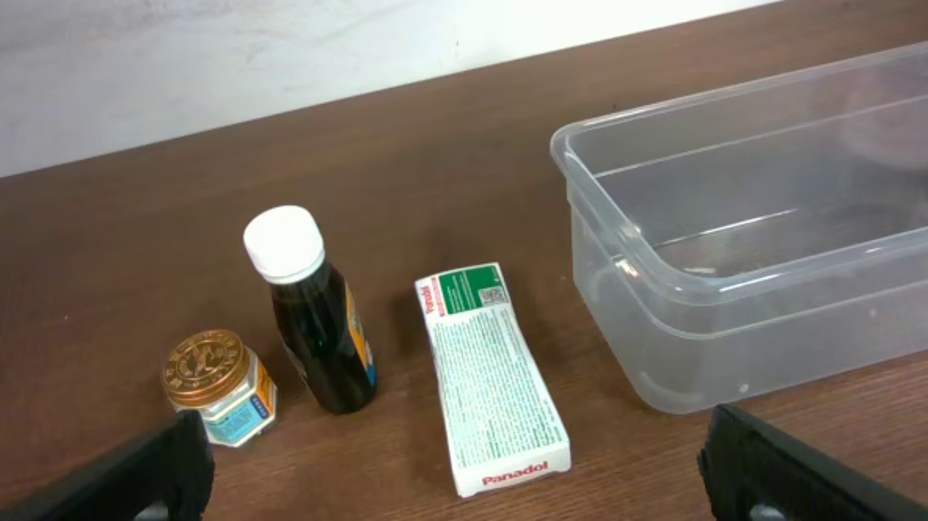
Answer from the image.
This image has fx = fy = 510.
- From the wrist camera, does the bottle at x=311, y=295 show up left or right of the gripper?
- Left.
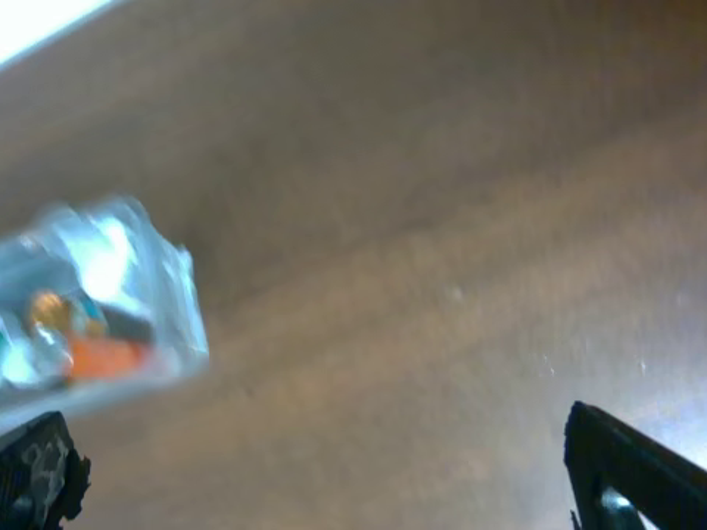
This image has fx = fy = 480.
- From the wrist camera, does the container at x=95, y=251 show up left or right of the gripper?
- Left.
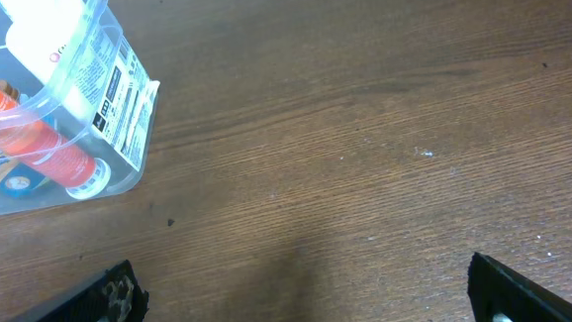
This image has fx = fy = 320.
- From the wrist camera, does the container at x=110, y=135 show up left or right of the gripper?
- Left.
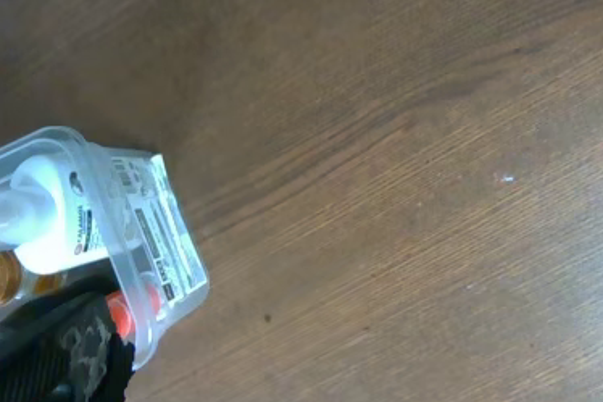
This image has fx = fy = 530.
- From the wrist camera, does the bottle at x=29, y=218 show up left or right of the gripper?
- Left.
